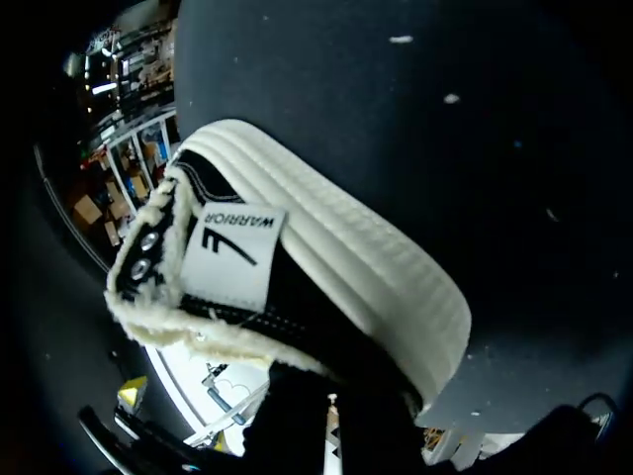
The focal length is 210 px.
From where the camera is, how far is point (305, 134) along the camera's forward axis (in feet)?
0.26

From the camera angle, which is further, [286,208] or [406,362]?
[286,208]

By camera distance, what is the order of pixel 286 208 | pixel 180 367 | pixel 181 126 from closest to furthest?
pixel 286 208, pixel 181 126, pixel 180 367

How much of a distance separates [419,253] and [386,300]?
2.0cm

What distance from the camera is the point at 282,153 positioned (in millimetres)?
88

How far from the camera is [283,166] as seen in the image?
8.3 centimetres

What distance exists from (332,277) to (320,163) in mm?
50

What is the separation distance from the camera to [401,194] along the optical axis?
0.209ft

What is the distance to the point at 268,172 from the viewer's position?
3.17 inches

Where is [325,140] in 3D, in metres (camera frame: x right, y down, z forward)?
(-0.001, -0.044, 0.073)

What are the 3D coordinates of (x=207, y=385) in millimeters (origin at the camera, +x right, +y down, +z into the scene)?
(-1062, 1155, 1295)

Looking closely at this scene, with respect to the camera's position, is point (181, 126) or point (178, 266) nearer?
point (178, 266)

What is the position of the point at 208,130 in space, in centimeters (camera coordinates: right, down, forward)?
(-7.9, -7.9, 10.0)

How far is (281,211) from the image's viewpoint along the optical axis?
7.0cm

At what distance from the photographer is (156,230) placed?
2.90 inches

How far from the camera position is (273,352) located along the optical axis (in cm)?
5.0

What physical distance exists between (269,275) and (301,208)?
27 millimetres

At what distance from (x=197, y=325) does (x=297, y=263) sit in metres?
0.04

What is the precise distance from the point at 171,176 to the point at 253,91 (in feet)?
0.24

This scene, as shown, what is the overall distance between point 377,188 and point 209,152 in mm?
92

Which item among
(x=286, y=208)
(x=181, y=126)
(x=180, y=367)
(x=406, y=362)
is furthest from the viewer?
(x=180, y=367)

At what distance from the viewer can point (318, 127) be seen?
0.07 m

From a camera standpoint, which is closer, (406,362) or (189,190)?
(406,362)
